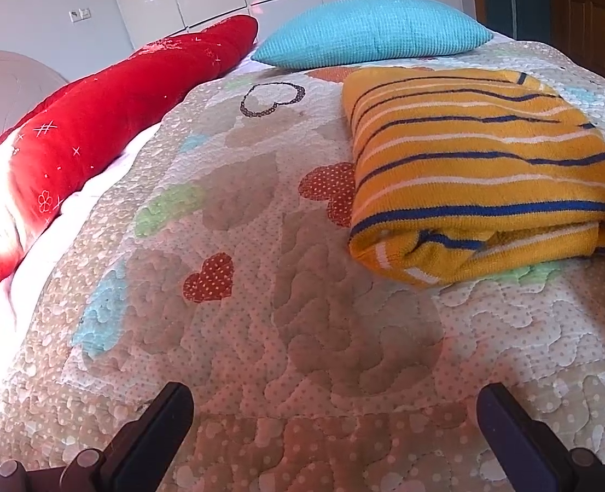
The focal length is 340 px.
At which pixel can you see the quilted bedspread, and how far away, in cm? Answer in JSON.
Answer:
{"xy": [285, 313], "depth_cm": 18.3}

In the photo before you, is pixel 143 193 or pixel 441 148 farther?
pixel 143 193

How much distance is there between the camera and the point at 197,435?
0.139 meters

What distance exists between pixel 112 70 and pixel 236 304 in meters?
0.657

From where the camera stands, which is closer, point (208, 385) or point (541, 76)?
point (208, 385)

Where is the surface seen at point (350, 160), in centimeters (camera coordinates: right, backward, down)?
(4.2, -29.1, -7.7)

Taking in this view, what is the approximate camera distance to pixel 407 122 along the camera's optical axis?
20.3cm

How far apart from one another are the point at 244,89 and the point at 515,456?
61.0 centimetres

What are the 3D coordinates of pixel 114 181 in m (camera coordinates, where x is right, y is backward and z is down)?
(-0.287, -0.450, -0.105)

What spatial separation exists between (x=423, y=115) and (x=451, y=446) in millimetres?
196

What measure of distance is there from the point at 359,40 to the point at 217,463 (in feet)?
2.016

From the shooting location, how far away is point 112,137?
52.7 cm

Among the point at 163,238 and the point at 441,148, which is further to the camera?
the point at 163,238

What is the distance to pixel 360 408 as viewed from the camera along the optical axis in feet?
0.427

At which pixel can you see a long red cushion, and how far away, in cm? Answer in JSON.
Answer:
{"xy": [94, 127], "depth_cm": 48.0}

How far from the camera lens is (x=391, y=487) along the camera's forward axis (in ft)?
0.327

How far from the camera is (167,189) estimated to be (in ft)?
1.186

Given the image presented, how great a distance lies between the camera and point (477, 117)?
0.196 m

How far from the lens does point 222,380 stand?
16.1 cm
